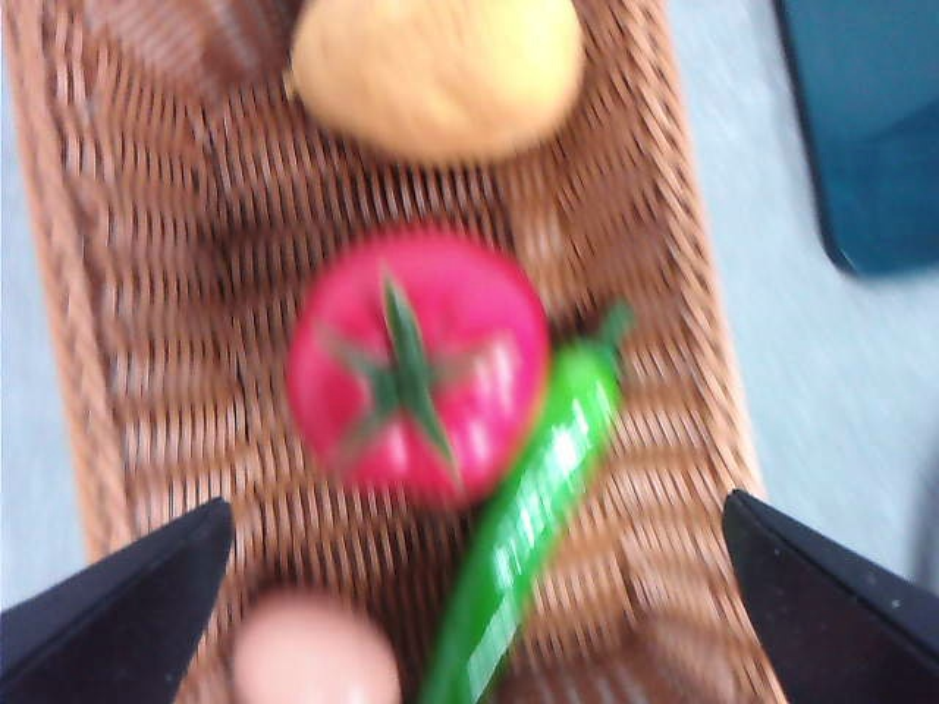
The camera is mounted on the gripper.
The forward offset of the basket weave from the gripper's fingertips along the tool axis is 14.2 cm.
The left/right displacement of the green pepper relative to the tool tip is 1.3 cm to the right.
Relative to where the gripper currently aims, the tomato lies 1.8 cm to the left and 0.4 cm up.
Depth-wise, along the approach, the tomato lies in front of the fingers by 6.5 cm.
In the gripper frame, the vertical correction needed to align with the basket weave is 3.8 cm up.
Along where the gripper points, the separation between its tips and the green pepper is 8.6 cm.
